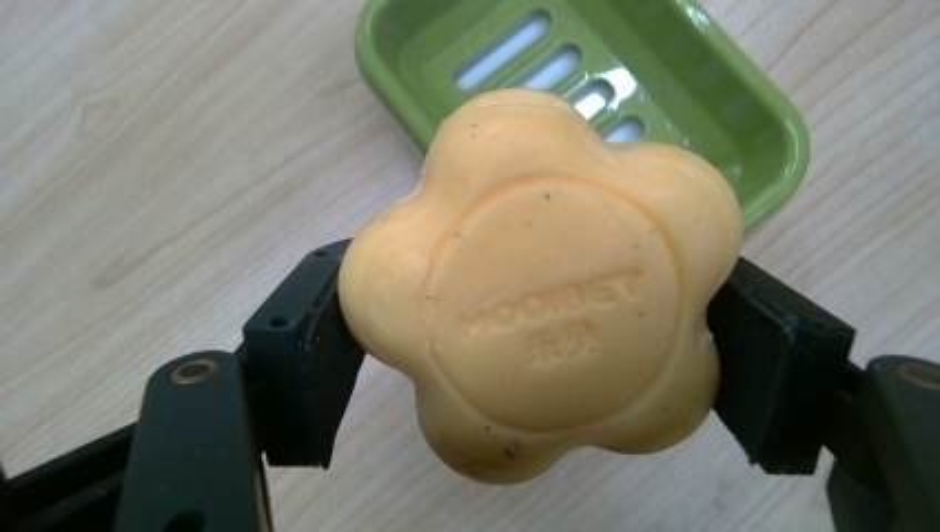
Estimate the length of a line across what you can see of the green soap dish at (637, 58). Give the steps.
Real span ≈ 13.6 cm
Opposite edges: (357, 27), (808, 135)
Span in pixels = √((808 - 357)² + (135 - 27)²) = 464 px
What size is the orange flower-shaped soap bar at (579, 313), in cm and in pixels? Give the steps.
Real span ≈ 6.0 cm
Opposite edges: (365, 226), (716, 370)
Span in pixels = √((716 - 365)² + (370 - 226)²) = 379 px
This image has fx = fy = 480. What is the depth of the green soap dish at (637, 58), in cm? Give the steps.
Distance = focal length · real span / span in pixels = 480 · 13.6 / 464 = 14.1 cm
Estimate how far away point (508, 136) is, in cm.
6.3
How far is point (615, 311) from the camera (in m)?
0.065
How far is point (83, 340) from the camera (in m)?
0.185
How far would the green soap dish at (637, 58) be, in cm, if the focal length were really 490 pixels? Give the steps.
Distance = focal length · real span / span in pixels = 490 · 13.6 / 464 = 14.4 cm
